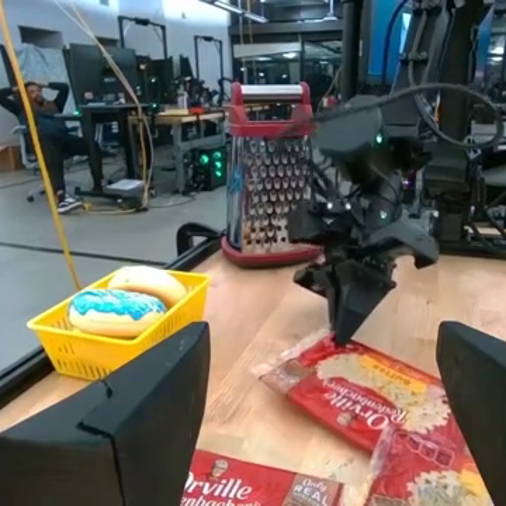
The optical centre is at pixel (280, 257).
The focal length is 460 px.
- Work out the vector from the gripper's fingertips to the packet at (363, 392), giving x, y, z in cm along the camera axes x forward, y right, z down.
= 25.9, 5.7, 9.0
